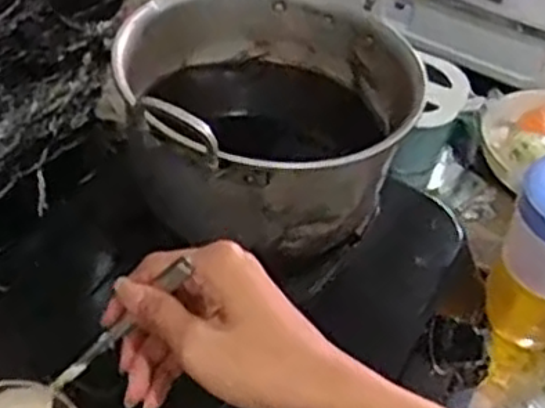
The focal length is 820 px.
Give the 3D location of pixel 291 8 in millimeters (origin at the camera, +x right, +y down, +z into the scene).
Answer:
(16, -169, 703)

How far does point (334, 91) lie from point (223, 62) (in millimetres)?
106

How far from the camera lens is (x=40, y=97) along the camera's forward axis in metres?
0.697

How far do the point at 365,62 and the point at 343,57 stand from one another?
27 mm

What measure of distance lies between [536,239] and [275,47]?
10.83 inches

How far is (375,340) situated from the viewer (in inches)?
30.53

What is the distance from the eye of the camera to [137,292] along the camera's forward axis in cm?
43.3

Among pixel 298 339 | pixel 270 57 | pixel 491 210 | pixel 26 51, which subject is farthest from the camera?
pixel 491 210

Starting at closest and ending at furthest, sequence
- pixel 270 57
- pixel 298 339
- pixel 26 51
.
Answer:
pixel 298 339
pixel 26 51
pixel 270 57

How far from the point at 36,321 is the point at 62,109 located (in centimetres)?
20.2

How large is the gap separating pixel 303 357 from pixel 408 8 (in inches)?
28.41

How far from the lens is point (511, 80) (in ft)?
3.314

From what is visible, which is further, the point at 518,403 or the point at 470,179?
the point at 470,179

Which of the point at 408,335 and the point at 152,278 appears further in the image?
the point at 408,335

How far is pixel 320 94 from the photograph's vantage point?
73.3cm

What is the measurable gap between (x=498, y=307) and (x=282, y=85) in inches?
11.38

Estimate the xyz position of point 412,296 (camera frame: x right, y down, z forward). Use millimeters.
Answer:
(130, 85, 769)

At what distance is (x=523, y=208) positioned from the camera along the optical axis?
2.293 feet

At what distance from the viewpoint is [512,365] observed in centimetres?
78.2

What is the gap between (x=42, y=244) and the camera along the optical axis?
2.547ft

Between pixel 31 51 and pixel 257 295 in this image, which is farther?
pixel 31 51

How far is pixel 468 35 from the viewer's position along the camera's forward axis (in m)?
1.008

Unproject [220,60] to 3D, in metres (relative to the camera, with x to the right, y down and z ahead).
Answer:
(-0.047, -0.130, 0.737)
